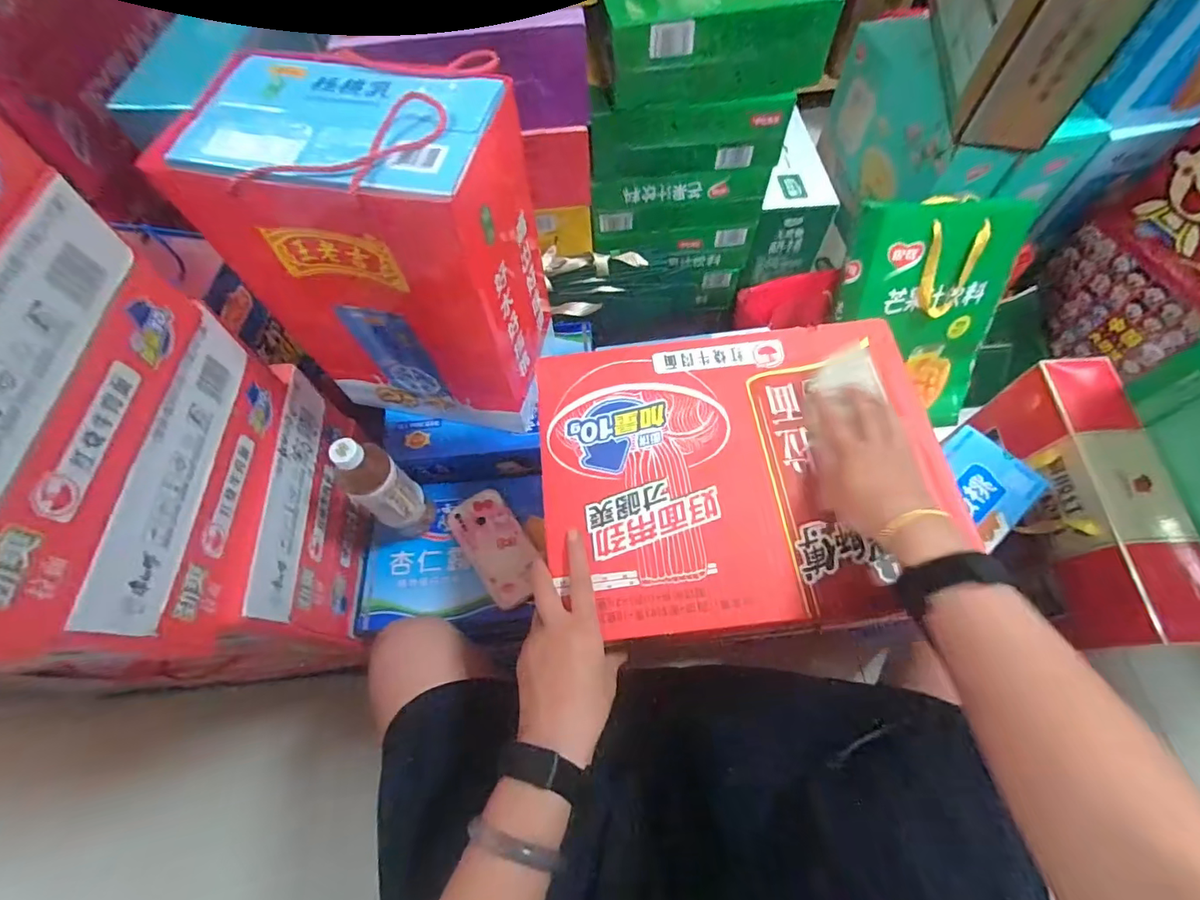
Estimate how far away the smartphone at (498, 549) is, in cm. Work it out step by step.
Opposite edges: (466, 499), (529, 600)
Physical span parallel to the image plane ≈ 16.2 cm
Span in pixels = √((529 - 466)² + (600 - 499)²) = 119 px
Focal length ≈ 510 px
Distance from the camera = focal length · physical span / span in pixels = 510 · 16.2 / 119 = 69.4 cm
